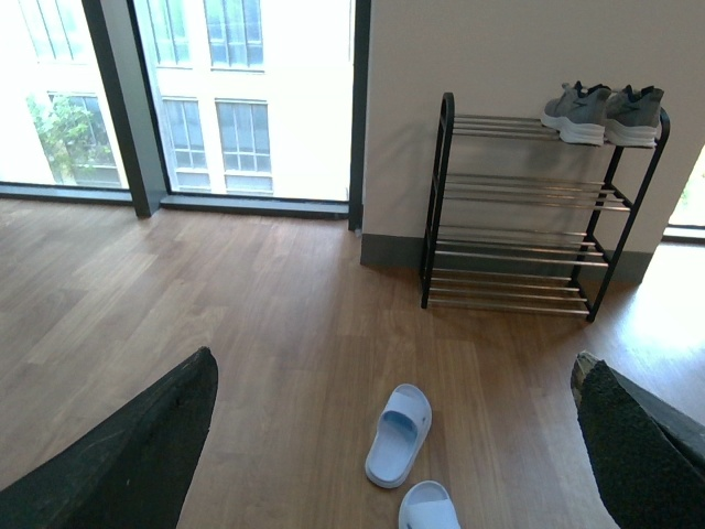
<question>Measured horizontally, which side edge of the photo is a shorter distance from the grey knit sneaker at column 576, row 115: left or right?</question>
<answer>Right</answer>
<question>Passing an item from the spot of the grey knit sneaker to the spot of the pale blue slide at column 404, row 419, which image direction does it move: right or left?</question>
<answer>Left</answer>
<question>If this photo were rotated 180 degrees, which would then sit nearer the bottom edge, the grey knit sneaker or the pale blue slide?</question>
<answer>The grey knit sneaker</answer>
